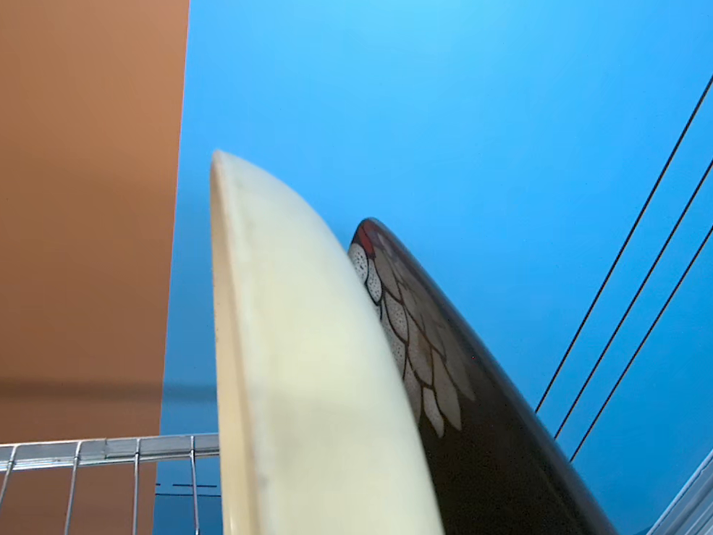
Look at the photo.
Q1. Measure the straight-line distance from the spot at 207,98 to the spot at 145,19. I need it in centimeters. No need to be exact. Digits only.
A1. 4

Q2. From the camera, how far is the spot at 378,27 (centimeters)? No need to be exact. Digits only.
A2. 28

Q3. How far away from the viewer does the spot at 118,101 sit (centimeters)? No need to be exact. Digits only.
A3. 29

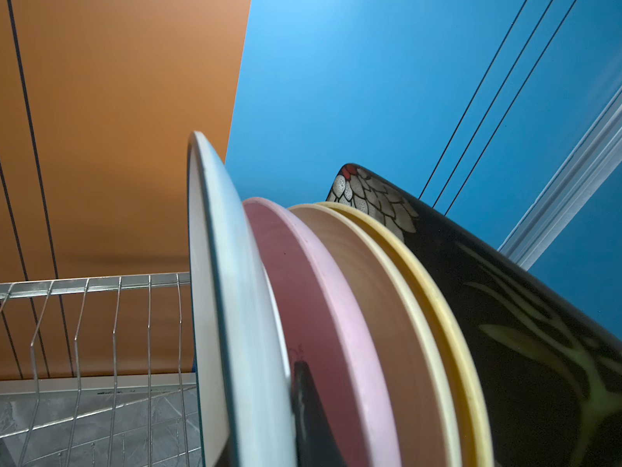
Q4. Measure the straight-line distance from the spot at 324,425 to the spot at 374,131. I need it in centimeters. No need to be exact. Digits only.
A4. 36

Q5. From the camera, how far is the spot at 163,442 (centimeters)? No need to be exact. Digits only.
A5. 39

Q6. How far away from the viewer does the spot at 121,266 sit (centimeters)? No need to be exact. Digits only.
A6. 35

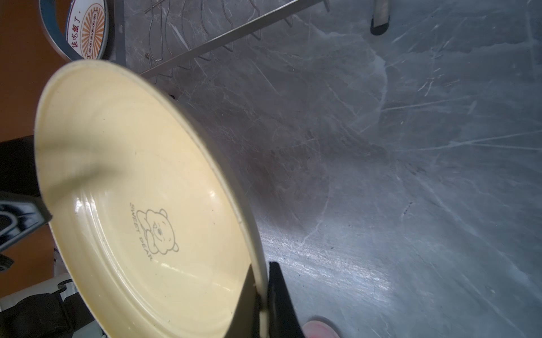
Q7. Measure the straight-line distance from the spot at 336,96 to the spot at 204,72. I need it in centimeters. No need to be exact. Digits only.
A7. 20

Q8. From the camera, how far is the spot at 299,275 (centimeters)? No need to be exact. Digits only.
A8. 23

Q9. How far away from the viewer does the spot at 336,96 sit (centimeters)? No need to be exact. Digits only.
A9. 21

